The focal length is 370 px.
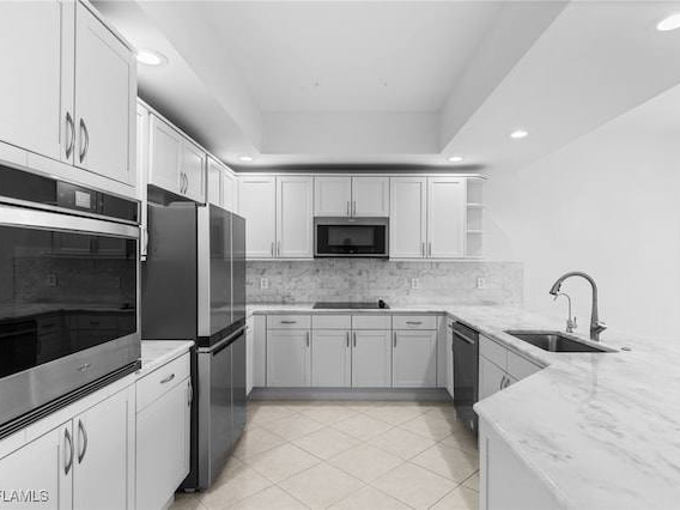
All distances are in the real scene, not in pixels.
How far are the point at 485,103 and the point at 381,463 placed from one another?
252 centimetres

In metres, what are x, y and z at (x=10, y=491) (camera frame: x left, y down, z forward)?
(0.87, 0.62, 0.99)

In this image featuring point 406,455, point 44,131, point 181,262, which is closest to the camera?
point 44,131

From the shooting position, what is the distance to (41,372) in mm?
1103

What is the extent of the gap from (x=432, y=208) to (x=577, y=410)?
3.06 m

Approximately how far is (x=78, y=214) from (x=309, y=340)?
2.73 m

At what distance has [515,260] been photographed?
4323mm

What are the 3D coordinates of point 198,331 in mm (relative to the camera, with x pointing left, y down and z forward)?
(826, 444, 2180)

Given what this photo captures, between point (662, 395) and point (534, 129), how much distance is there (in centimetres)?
224

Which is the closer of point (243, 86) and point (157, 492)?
point (157, 492)

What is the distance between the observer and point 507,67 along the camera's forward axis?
200 centimetres

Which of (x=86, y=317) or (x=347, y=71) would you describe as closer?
(x=86, y=317)

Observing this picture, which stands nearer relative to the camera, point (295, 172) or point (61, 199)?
point (61, 199)

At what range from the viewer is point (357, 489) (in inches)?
89.0

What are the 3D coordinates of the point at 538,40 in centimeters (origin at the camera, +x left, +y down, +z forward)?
(-91, -98, 167)

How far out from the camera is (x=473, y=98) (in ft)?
8.48

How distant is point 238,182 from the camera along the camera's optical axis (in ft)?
13.3

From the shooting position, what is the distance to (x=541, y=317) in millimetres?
3153

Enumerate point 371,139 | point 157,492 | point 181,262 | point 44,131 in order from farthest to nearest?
point 371,139 > point 181,262 > point 157,492 > point 44,131

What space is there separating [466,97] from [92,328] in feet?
8.94

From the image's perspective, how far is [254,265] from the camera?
14.3 ft

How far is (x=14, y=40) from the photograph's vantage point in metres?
1.03

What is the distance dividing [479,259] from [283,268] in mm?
2223
